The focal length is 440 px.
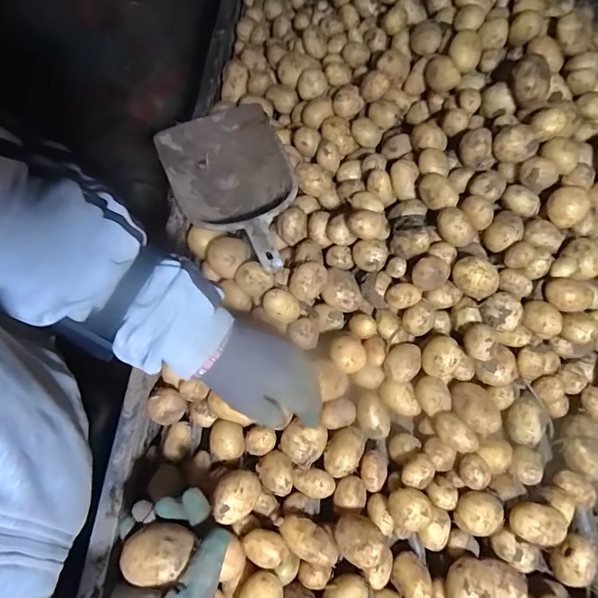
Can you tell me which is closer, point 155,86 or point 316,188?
point 316,188

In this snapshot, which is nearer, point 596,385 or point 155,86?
point 596,385

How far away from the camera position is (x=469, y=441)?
1.720ft

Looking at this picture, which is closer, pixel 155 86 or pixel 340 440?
pixel 340 440

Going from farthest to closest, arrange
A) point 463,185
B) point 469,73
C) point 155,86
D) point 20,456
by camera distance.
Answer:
point 155,86 > point 469,73 > point 463,185 > point 20,456

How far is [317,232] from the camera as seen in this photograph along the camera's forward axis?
0.649 metres

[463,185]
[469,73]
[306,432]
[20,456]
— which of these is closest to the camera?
[20,456]

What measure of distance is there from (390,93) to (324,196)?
0.212 meters

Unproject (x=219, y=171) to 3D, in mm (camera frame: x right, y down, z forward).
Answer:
(-132, -210, 728)

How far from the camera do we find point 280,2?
103.9cm

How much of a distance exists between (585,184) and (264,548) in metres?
0.606

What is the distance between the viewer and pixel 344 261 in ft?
2.080

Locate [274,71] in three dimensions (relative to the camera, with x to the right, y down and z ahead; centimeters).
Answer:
(-4.9, -45.2, 87.7)

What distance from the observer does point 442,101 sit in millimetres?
703

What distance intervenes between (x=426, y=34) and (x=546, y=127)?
267mm

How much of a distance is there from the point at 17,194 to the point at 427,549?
55.1 centimetres

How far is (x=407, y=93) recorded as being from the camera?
2.525 feet

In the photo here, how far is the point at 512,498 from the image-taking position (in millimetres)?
511

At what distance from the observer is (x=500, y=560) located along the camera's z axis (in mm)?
495

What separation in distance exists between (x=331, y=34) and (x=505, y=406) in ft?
2.385

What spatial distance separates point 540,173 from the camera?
59.1 centimetres

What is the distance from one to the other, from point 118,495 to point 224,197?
45.1 cm

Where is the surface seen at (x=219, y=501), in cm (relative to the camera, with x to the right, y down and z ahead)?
(-8.3, 21.2, 46.1)
